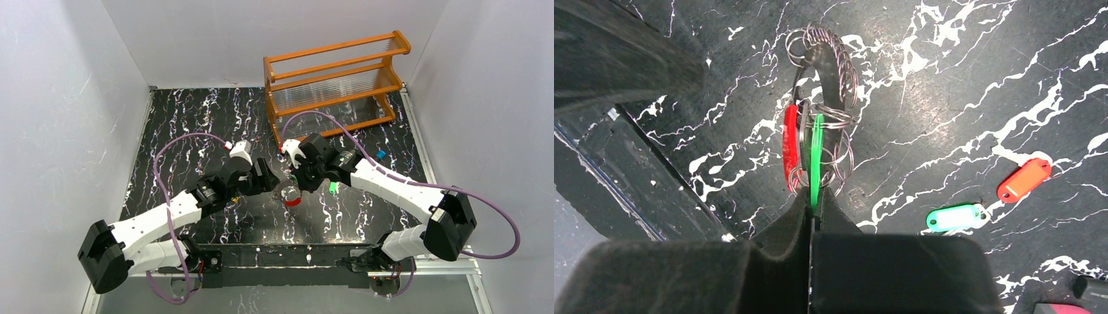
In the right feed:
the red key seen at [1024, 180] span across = 2.3 centimeters.
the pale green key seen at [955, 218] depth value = 26.4 centimeters.
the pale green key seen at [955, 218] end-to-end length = 5.5 centimeters.
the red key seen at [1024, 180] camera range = 24.8 centimeters.
